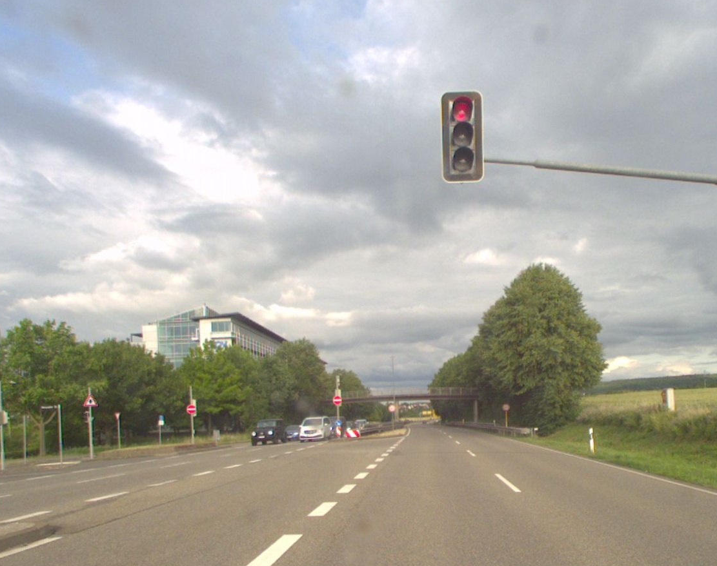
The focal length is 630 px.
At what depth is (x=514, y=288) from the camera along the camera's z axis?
163ft

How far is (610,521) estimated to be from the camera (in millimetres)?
8079

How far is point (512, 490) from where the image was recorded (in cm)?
1196

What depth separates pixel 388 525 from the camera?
27.6ft

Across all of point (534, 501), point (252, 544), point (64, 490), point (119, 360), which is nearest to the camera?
point (252, 544)

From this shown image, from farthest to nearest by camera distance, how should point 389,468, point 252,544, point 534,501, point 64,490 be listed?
1. point 389,468
2. point 64,490
3. point 534,501
4. point 252,544

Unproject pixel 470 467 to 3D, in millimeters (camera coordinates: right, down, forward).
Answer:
(3403, 5416, 17970)

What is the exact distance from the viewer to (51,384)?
5029 centimetres

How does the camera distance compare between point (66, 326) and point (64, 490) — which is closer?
point (64, 490)

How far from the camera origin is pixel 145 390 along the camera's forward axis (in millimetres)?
58271

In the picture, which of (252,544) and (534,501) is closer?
(252,544)

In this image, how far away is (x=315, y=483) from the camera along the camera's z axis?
48.4ft

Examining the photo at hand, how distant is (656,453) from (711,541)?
18779 millimetres

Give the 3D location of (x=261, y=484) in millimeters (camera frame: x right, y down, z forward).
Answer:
(-2323, 4798, 14825)

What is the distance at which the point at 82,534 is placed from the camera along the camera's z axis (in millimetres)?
8523

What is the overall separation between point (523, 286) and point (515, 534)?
4159 cm

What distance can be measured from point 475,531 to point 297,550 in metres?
2.43

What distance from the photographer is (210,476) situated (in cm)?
1787

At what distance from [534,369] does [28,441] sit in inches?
2158

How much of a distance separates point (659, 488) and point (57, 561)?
10.7 m

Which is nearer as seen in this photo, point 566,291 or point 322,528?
point 322,528

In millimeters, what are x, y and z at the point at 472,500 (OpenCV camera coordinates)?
(2088, 3842, 10687)

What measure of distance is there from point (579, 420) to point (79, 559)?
39.7 m
